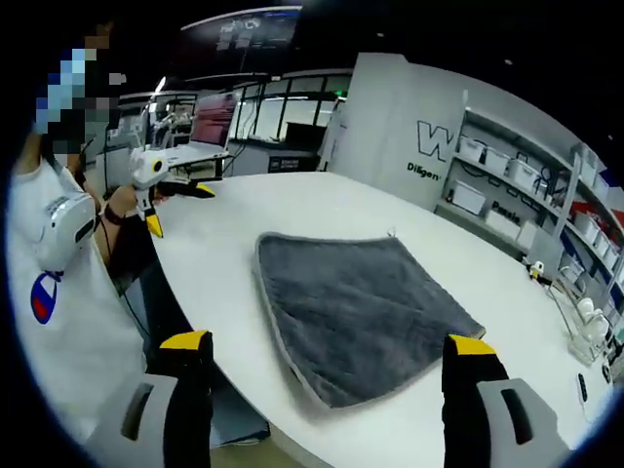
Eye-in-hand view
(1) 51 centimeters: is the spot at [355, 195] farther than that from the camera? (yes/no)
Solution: yes
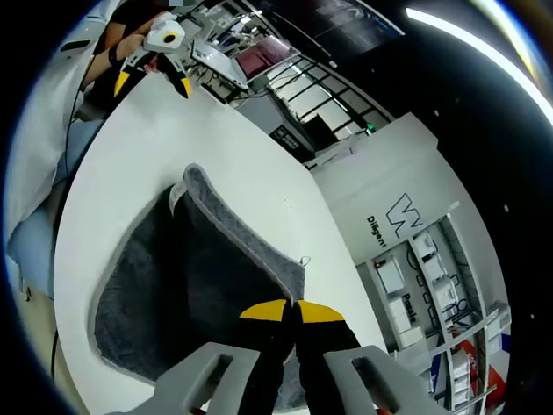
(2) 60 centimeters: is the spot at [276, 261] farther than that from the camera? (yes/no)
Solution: no
